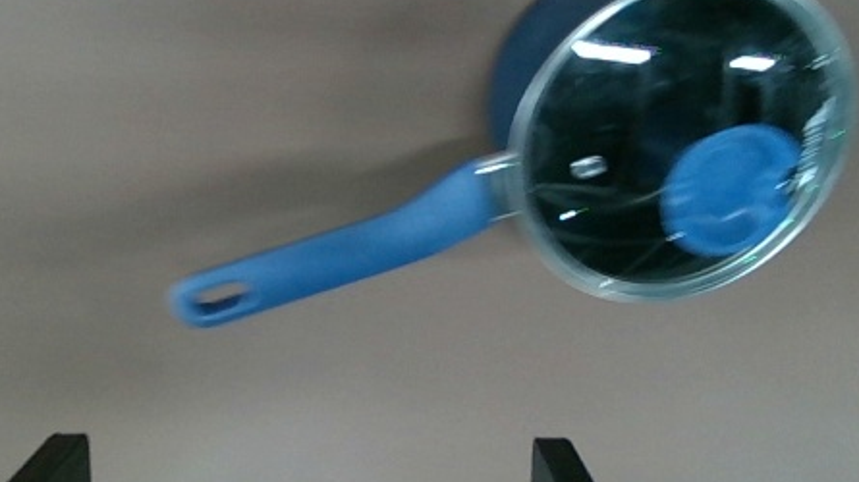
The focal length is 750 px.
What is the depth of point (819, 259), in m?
0.498
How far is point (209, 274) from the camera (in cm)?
35.5
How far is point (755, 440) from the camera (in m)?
0.556
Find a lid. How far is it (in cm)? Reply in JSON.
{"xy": [678, 139], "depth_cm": 34.9}
